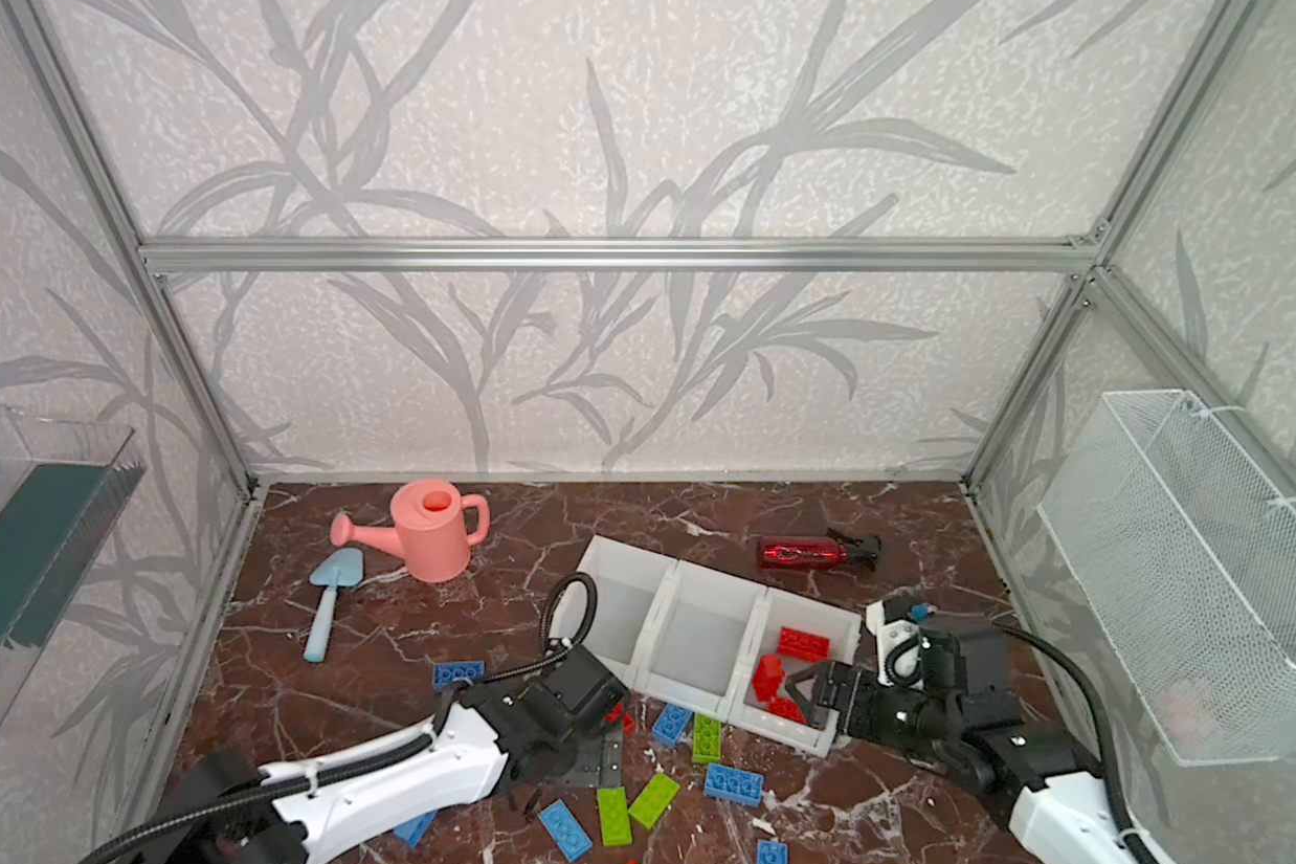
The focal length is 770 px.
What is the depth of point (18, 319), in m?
0.790
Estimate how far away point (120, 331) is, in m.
0.962
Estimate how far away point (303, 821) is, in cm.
45.6
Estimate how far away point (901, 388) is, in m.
1.154
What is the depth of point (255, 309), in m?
1.038
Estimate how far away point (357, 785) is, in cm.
49.4
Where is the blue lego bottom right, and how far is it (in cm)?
(773, 861), 83.6 cm
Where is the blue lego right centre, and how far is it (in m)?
(720, 781), 0.898 m
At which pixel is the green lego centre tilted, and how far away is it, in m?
(651, 799), 0.893 m
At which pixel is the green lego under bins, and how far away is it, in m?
(707, 728), 0.939 m
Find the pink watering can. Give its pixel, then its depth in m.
(436, 528), 1.026 m
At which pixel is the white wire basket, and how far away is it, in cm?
(1250, 635), 63.0 cm
